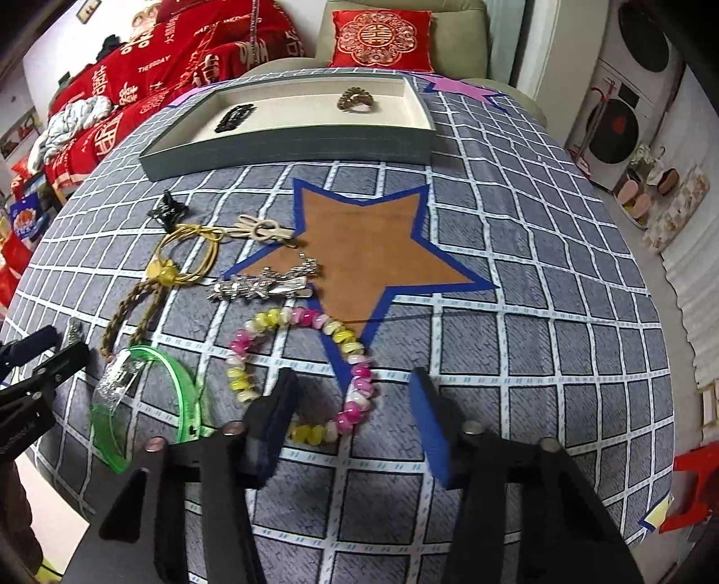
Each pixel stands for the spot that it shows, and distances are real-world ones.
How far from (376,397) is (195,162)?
0.828 feet

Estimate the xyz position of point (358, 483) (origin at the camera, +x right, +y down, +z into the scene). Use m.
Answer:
(0.003, 0.077, 0.103)

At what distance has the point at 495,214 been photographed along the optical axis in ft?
0.600

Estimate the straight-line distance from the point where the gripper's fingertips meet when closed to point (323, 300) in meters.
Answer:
0.046

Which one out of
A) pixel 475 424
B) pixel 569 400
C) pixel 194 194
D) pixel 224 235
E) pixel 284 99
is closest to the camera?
pixel 475 424

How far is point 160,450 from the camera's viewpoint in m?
0.060

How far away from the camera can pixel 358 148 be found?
200 millimetres

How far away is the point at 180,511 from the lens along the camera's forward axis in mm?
49

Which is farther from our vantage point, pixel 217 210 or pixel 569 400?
pixel 217 210

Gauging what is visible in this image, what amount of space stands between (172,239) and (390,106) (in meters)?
0.296

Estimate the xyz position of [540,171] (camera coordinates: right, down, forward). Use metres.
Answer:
(0.211, -0.151, 0.229)

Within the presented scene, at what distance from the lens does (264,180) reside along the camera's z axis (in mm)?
200

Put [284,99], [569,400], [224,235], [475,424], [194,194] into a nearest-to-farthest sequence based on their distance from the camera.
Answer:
1. [475,424]
2. [569,400]
3. [224,235]
4. [194,194]
5. [284,99]

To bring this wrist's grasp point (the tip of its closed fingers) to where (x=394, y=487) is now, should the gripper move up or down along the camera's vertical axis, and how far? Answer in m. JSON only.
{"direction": "down", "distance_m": 0.042}

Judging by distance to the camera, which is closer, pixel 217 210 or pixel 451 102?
pixel 217 210

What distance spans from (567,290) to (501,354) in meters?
0.081

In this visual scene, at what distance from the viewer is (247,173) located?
0.207 meters

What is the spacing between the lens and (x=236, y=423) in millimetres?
78

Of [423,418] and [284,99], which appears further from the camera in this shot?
[284,99]

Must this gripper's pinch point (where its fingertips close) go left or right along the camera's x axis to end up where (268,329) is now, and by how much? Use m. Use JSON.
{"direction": "left", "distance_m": 0.044}

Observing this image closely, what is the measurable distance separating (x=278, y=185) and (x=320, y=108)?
0.166 meters

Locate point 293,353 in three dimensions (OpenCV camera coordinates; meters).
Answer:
(-0.029, 0.023, 0.132)

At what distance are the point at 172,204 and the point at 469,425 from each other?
0.773 ft

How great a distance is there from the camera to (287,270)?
15.6 cm

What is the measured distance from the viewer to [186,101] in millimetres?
376

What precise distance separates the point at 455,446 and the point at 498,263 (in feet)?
0.427

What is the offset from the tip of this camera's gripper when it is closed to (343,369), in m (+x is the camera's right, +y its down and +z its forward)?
(-0.005, -0.007, -0.001)
